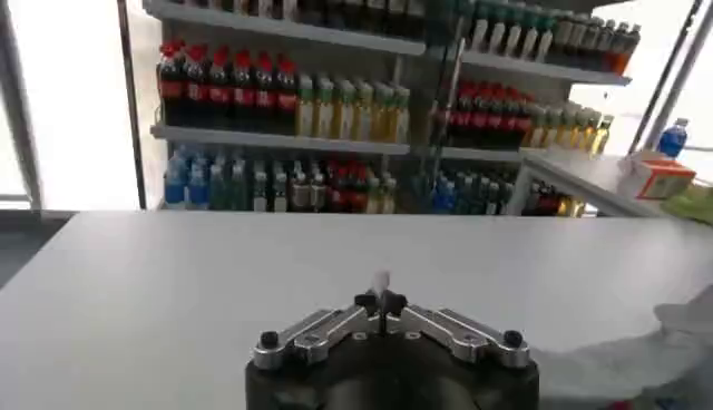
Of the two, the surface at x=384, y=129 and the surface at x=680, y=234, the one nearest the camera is the surface at x=680, y=234.
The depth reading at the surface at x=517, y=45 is 1.43 metres.
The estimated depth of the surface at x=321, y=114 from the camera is 1.29 metres.
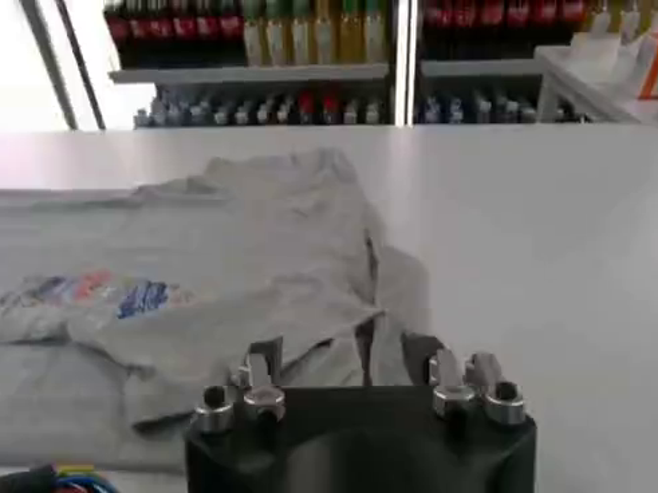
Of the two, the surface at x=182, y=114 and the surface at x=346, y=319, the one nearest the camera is the surface at x=346, y=319.
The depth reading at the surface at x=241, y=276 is 0.38 metres.
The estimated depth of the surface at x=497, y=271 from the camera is 0.37 metres.
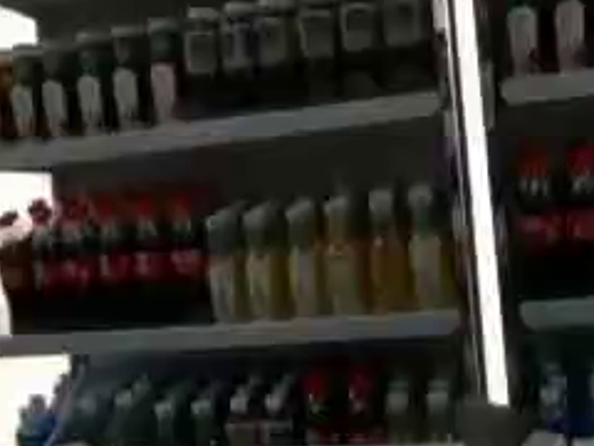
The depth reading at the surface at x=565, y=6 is 1.31 metres.
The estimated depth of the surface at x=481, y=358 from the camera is 1.25 metres.
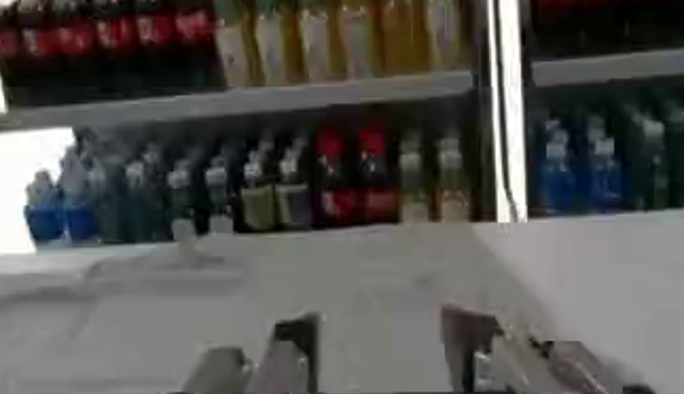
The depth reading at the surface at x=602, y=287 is 0.38 metres.
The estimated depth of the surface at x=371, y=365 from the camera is 0.34 metres.
